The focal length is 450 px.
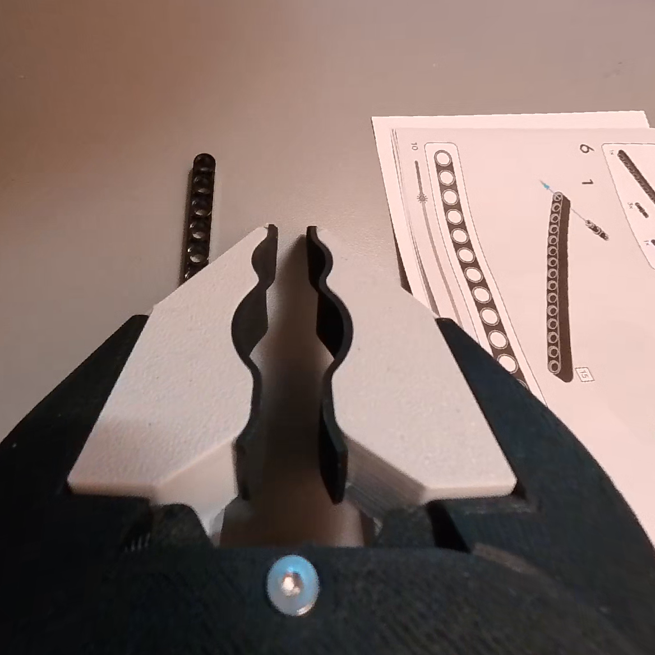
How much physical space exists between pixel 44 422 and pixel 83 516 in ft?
0.061

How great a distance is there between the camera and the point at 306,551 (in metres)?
0.057

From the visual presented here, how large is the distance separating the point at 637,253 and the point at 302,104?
0.456ft

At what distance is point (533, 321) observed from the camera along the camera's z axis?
158mm

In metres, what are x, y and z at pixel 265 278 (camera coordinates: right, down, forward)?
(-0.018, -0.014, 0.122)

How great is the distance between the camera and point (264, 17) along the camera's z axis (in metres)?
0.163

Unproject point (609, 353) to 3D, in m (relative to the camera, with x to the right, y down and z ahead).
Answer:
(0.090, 0.006, 0.157)

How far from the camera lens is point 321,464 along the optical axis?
0.141 meters

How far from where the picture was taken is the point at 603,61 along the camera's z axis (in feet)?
0.654

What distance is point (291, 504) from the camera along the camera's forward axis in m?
0.140

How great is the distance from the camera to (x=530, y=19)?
0.194m

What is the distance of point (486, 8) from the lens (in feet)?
0.623

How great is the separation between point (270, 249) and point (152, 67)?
0.092 metres

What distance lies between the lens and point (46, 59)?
0.461ft

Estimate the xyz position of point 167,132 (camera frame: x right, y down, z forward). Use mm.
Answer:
(-57, -70, 147)
